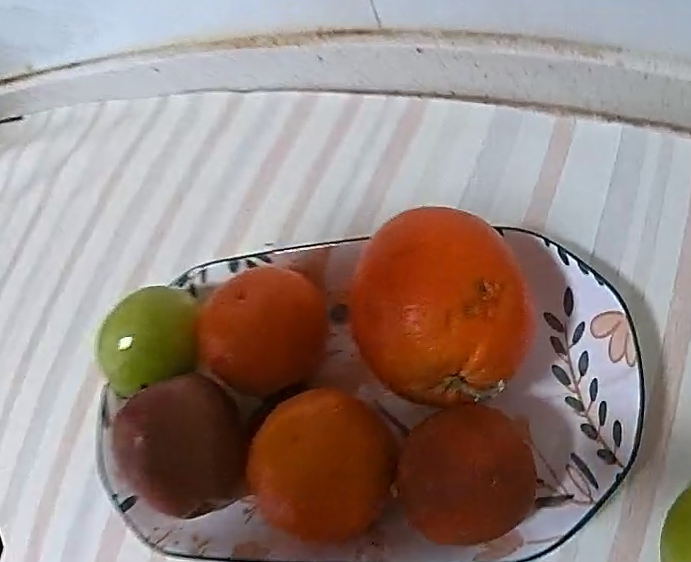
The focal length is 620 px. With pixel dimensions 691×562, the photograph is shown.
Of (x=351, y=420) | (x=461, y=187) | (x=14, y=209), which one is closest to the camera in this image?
(x=351, y=420)

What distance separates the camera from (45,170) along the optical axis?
517 millimetres

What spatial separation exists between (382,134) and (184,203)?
142 millimetres

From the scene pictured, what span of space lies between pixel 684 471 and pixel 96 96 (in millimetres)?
546

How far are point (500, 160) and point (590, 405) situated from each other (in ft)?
0.52

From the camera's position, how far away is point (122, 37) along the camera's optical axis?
18.07 inches

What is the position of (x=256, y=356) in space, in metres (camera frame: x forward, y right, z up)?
(0.280, -0.041, -0.033)

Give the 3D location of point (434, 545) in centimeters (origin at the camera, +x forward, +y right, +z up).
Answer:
(23.5, 3.5, -10.8)

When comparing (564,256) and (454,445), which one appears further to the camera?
(564,256)

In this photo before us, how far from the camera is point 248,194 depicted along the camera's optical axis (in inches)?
15.78

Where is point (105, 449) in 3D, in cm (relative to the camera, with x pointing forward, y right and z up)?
(31.3, -13.4, -8.5)

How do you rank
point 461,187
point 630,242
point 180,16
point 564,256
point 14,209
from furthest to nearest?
point 14,209 → point 180,16 → point 461,187 → point 630,242 → point 564,256

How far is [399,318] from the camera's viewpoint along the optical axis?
0.23m

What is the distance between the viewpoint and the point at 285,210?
38.3 cm

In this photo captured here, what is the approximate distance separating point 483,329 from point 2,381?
1.208 feet

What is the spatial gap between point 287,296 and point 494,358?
0.345 ft

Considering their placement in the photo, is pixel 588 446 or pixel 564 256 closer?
pixel 588 446

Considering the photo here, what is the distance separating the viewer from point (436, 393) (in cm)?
23.4

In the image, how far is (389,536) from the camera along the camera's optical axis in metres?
0.24

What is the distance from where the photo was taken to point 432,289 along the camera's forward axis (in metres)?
0.23

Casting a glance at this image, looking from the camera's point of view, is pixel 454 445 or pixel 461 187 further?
pixel 461 187

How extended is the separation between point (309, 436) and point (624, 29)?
264 millimetres

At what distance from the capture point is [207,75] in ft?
1.49
